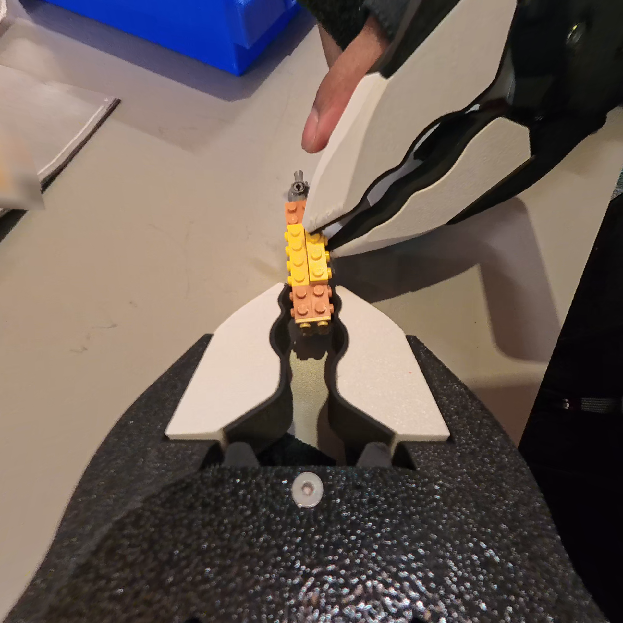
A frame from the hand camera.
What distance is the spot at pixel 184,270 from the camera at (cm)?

~16.8 cm

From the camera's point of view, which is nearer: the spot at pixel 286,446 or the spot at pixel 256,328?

the spot at pixel 256,328

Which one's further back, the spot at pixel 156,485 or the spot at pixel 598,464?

the spot at pixel 598,464

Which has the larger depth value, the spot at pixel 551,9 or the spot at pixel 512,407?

the spot at pixel 512,407

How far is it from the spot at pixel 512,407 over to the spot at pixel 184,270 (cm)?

~21.1 cm

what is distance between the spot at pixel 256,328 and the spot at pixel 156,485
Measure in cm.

~5.3 cm

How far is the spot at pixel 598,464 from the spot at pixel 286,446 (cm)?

~15.1 cm

